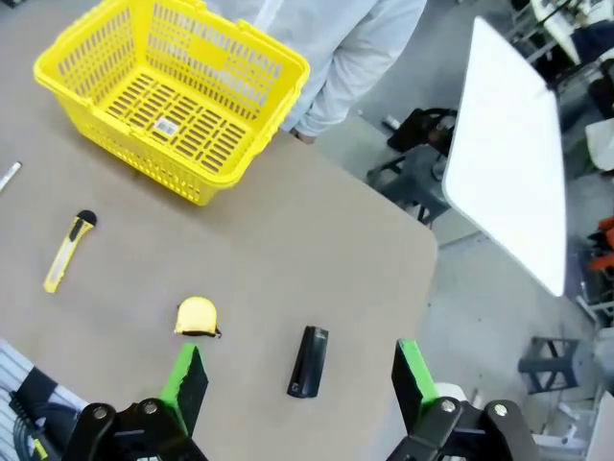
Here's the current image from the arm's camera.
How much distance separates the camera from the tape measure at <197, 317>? 1.6 feet.
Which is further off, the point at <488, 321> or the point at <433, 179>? The point at <488, 321>.
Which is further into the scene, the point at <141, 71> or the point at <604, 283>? The point at <604, 283>.
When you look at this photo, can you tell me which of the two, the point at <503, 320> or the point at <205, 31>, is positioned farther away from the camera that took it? The point at <503, 320>.
